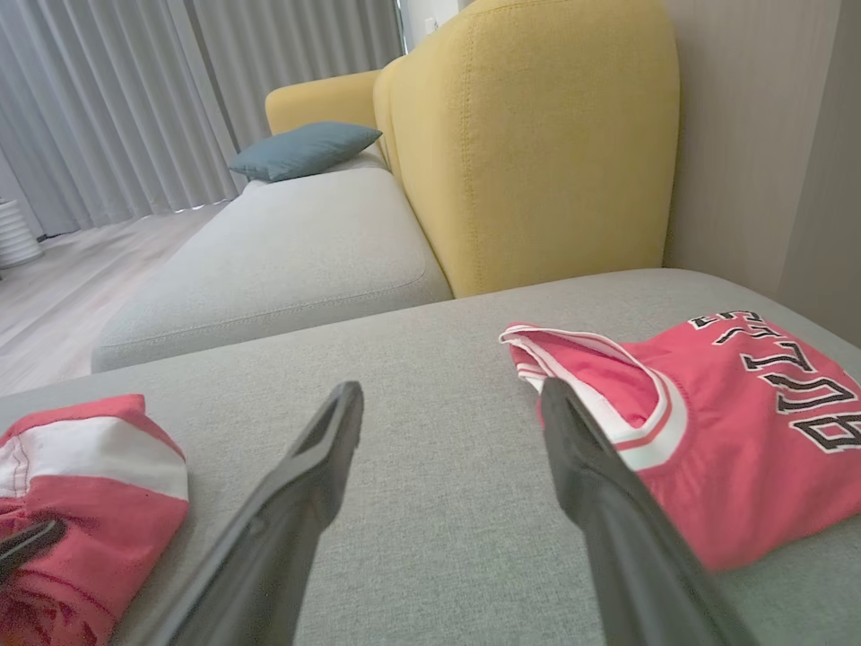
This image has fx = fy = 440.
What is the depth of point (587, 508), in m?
0.081
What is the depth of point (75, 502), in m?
0.214
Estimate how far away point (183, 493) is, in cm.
26.8
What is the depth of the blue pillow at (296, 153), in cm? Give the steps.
Actual size ~ 53.1 cm
Opposite edges: (241, 173), (371, 128)
Apparent size = sqrt((371 - 241)**2 + (173 - 128)**2) = 138 px
Depth = focal length * actual size / apparent size = 440 * 53.1 / 138 = 169.3 cm
